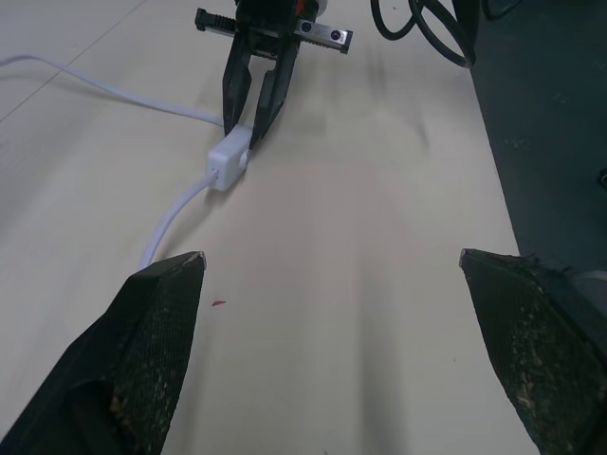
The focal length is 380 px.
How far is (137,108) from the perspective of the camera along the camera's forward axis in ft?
0.981

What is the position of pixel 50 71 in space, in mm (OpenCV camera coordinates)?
(-227, -142, 331)

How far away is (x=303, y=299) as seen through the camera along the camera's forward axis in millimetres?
197

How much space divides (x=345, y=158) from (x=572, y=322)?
0.704 feet

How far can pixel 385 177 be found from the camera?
0.255m

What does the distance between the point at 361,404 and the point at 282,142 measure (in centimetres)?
18.4

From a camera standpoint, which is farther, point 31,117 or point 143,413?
point 31,117

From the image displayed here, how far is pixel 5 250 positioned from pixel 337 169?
0.208m

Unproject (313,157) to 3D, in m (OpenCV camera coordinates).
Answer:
(0.007, -0.050, 0.265)

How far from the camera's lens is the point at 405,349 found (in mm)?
182

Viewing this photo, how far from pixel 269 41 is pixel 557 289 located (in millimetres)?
234

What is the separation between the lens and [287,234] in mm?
222

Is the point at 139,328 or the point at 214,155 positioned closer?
the point at 139,328

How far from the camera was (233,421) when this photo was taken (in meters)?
0.159

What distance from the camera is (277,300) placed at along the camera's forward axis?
19.6 centimetres

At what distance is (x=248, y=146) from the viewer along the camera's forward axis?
248 millimetres

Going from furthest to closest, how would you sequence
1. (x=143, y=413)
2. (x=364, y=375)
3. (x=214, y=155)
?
(x=214, y=155), (x=364, y=375), (x=143, y=413)

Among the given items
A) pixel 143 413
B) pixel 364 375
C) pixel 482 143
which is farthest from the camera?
pixel 482 143

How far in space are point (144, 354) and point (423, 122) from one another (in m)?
0.282

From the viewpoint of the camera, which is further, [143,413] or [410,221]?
[410,221]

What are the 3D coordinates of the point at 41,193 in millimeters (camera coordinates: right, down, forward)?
(-172, -23, 243)

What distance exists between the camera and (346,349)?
182mm

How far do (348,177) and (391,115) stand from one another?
0.084 metres
